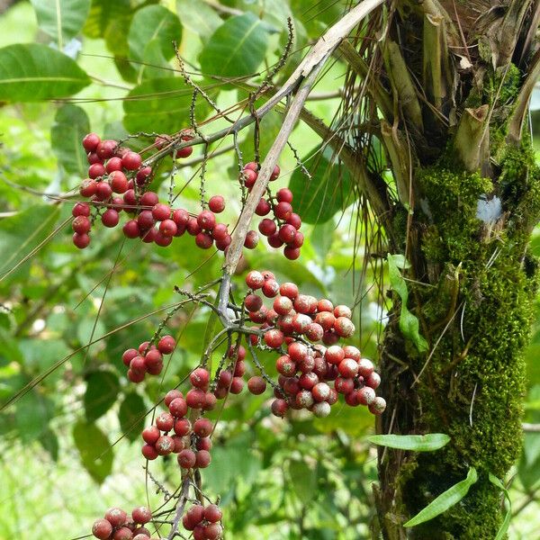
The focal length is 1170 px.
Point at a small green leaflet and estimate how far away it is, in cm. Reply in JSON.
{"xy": [403, 293], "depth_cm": 97.0}
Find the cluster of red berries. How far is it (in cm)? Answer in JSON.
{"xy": [306, 355], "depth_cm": 84.0}
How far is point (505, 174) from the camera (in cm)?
100.4
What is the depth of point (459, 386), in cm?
99.0
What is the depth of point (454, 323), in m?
0.99
